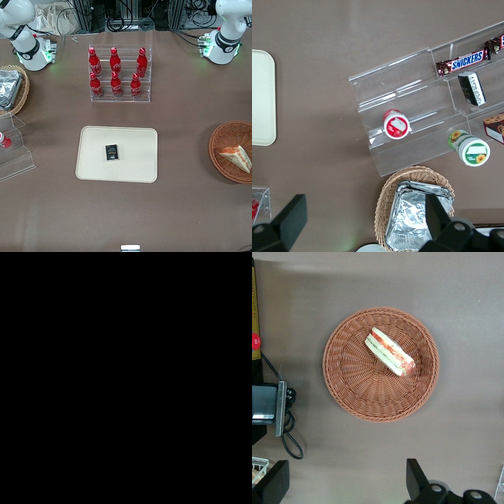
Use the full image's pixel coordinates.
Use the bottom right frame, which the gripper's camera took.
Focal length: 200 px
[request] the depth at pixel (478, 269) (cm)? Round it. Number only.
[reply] 51
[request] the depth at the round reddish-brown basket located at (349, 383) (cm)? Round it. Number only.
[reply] 57
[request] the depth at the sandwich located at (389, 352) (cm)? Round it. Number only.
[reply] 46
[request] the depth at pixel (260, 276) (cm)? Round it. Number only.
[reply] 53
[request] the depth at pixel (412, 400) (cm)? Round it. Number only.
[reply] 55
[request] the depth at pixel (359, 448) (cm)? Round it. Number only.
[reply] 62
